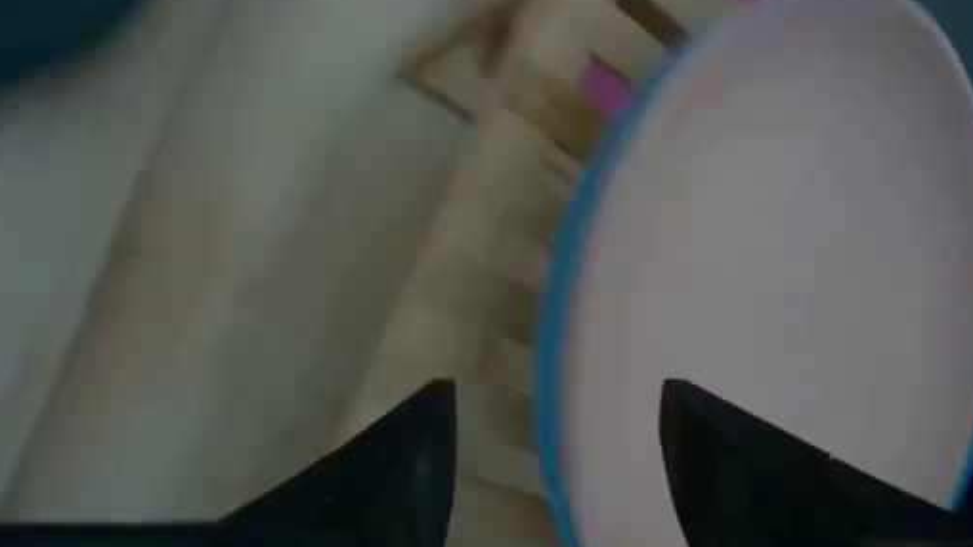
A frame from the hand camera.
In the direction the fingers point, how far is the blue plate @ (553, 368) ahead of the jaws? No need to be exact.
About 1 inch, forward only.
